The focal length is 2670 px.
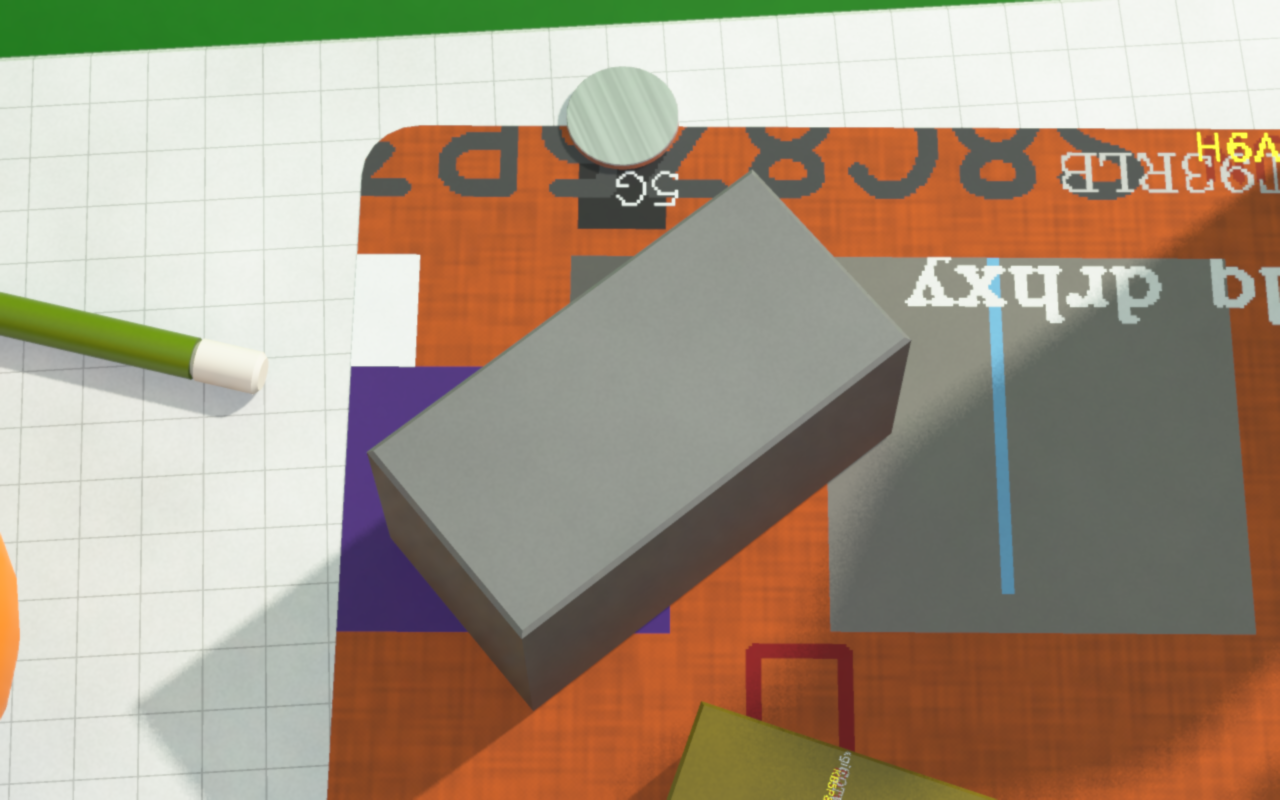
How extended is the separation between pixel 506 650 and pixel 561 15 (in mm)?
576

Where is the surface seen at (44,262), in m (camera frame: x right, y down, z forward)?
(-0.119, -0.027, 0.532)

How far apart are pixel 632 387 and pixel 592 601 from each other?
0.038 meters

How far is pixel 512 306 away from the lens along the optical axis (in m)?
0.527

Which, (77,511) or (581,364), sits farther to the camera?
(77,511)

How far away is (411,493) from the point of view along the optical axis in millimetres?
463

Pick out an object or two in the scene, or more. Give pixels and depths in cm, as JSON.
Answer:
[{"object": "coin", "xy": [622, 117], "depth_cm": 54.1}]

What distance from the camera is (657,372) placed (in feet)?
1.547

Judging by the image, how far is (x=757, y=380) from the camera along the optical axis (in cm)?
47.1

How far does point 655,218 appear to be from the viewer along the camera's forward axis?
53.5cm

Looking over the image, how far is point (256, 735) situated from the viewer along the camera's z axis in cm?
49.4

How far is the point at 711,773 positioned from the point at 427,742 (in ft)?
0.198

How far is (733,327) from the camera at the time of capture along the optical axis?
0.475 m

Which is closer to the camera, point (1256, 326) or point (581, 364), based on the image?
point (581, 364)

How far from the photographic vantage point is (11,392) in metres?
0.521

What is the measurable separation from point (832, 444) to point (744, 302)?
0.113 ft

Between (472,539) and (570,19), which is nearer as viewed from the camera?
(472,539)

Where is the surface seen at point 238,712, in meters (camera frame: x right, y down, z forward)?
(-0.075, 0.058, 0.496)
